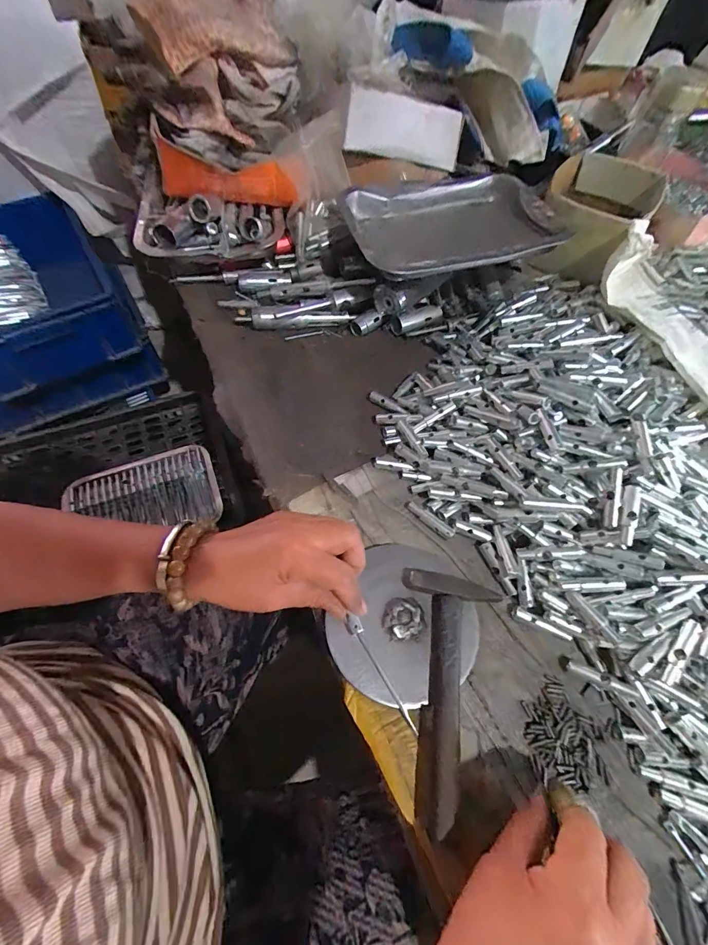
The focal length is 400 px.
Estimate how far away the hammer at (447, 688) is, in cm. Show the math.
Edges: (482, 586), (429, 839)
Actual size across the line of sight ≈ 20.1 cm
Apparent size = √((482 - 429)² + (839 - 586)²) = 258 px
Depth = focal length × actual size / apparent size = 400 × 20.1 / 258 = 31.2 cm
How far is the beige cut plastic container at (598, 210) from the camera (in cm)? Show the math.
Edges: (616, 156), (581, 283)
Actual size across the line of sight ≈ 18.9 cm
Apparent size = √((616 - 581)² + (283 - 156)²) = 132 px
Depth = focal length × actual size / apparent size = 400 × 18.9 / 132 = 57.3 cm
